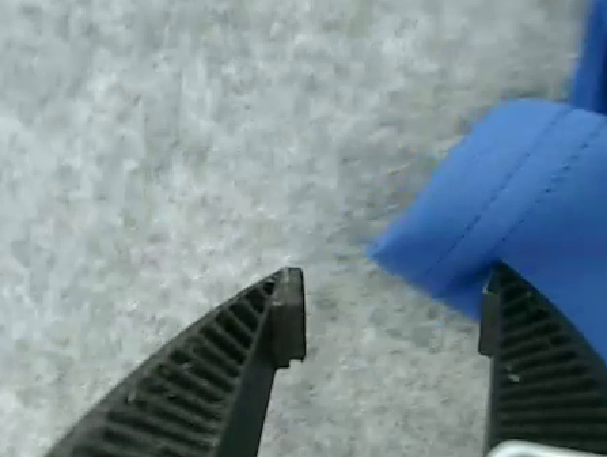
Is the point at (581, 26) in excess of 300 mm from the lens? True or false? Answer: false
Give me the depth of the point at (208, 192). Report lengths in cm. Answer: 13.7 cm
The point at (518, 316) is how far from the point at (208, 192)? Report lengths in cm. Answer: 6.9 cm
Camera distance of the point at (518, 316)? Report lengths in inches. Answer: 4.3 in
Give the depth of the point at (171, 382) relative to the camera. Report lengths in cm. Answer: 9.6 cm
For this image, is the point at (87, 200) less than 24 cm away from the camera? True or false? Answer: true
